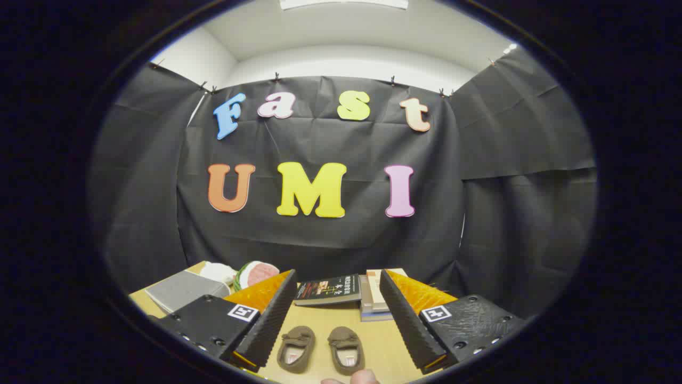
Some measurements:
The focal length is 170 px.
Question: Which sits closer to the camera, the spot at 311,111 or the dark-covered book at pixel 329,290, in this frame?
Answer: Going with the dark-covered book at pixel 329,290.

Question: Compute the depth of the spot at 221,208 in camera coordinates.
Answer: Approximately 81.4 centimeters.

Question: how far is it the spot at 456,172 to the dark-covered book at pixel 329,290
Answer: 96.9 centimeters or so.

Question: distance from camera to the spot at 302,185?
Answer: 86.5 centimeters or so.

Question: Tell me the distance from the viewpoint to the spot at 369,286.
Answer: It's 53.7 centimeters away.

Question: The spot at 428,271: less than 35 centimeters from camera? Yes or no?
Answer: no

